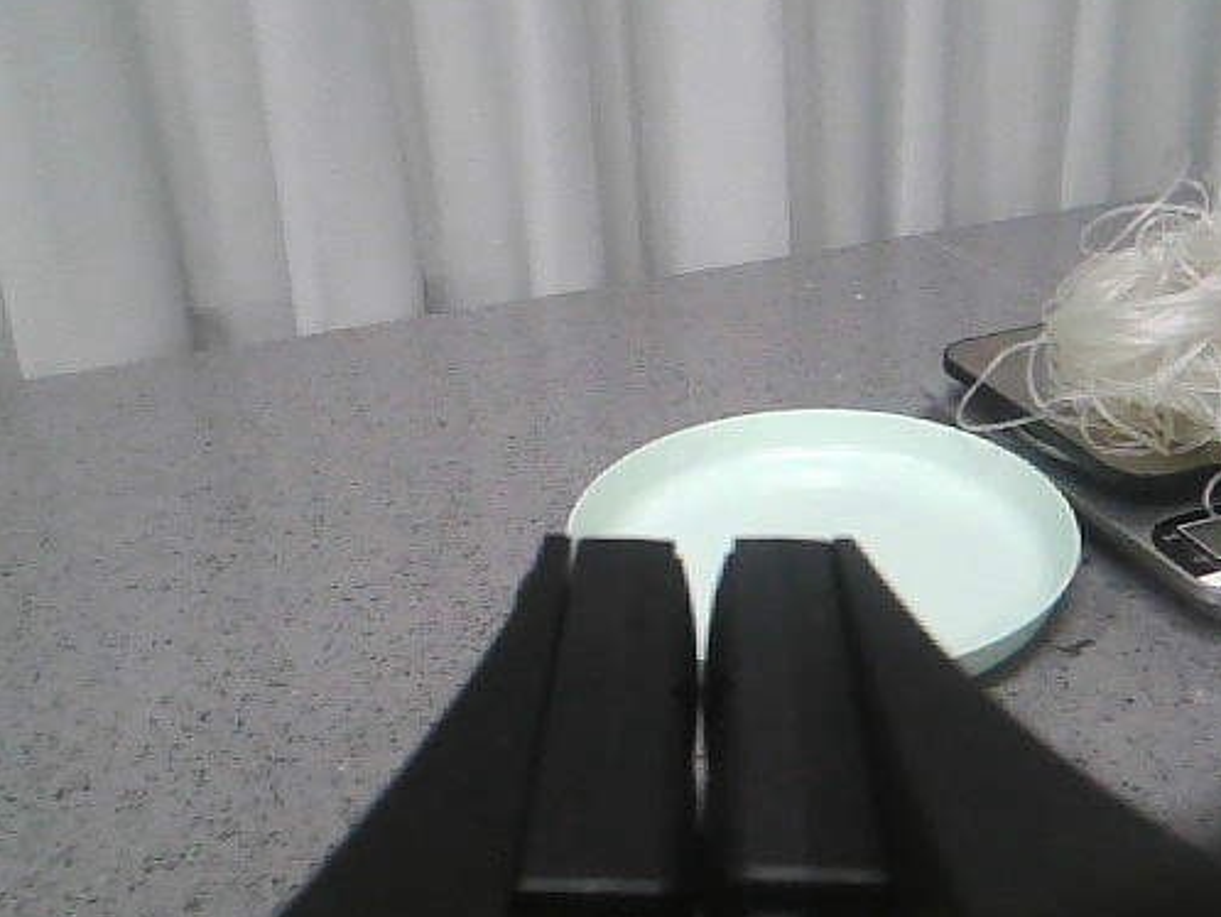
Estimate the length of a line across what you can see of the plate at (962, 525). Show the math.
True span ≈ 18.2 cm
Opposite edges: (570, 520), (1076, 551)
Span in the image = √((1076 − 570)² + (551 − 520)²) = 507 px
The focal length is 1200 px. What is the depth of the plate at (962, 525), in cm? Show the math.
Distance = focal length × true span / span in the image = 1200 × 18.2 / 507 = 43.1 cm
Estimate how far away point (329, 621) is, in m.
0.434
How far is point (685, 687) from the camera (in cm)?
9.1
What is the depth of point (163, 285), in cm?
70.0
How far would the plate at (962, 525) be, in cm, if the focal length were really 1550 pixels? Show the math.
Distance = focal length × true span / span in the image = 1550 × 18.2 / 507 = 55.6 cm
